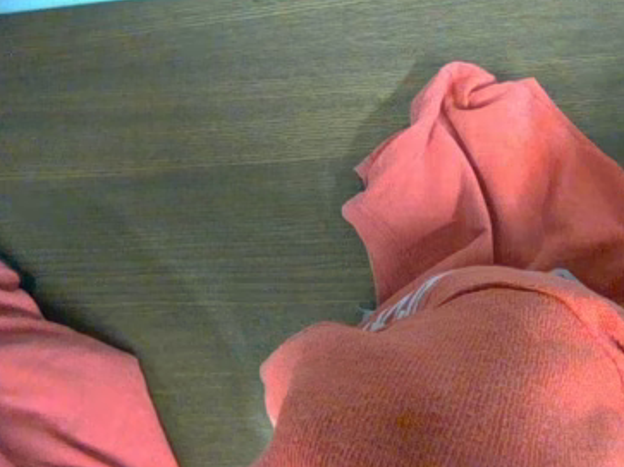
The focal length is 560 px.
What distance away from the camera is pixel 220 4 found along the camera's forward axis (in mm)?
456

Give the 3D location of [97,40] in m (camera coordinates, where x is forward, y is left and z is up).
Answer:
(0.476, 0.166, 0.152)

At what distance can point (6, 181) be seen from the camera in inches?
18.38

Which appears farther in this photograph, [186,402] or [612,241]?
[186,402]

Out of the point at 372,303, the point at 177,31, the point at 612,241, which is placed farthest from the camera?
the point at 177,31

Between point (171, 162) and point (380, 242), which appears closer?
point (380, 242)

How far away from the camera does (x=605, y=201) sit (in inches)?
13.12

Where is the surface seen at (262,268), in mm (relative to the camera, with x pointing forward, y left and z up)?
(400, 33, -25)

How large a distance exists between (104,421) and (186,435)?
0.054 metres

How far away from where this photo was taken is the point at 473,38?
0.398 metres

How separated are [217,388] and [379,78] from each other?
0.248 meters

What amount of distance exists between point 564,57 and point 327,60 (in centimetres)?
17.2

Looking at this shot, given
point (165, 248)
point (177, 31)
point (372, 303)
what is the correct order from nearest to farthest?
point (372, 303) → point (165, 248) → point (177, 31)

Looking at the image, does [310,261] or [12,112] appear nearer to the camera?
[310,261]

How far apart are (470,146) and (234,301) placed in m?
0.193

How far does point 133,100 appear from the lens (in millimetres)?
456

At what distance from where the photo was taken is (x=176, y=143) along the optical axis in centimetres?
43.9

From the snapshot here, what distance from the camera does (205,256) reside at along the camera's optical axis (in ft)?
1.354

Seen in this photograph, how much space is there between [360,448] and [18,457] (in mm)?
302

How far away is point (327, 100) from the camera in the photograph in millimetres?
416

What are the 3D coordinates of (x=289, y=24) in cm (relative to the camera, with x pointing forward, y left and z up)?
(43.7, 1.5, 15.8)

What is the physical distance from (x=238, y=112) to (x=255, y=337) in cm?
16.7

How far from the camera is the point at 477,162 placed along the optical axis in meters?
0.361
